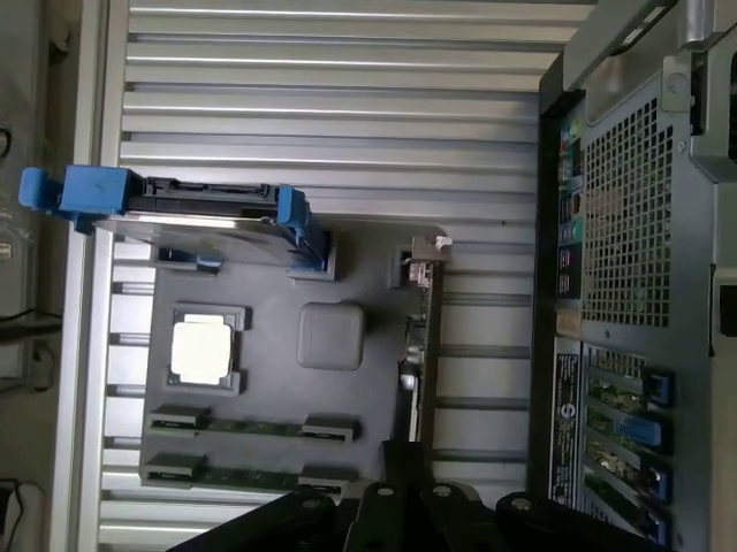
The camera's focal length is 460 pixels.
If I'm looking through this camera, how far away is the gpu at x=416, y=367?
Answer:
268 mm
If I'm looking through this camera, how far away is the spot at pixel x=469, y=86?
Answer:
347 mm
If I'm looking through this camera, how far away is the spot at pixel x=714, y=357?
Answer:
175 mm
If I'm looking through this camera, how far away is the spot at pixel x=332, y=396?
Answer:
335 mm
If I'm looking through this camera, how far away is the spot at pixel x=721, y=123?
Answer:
192 mm
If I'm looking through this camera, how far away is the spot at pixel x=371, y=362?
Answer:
336 mm
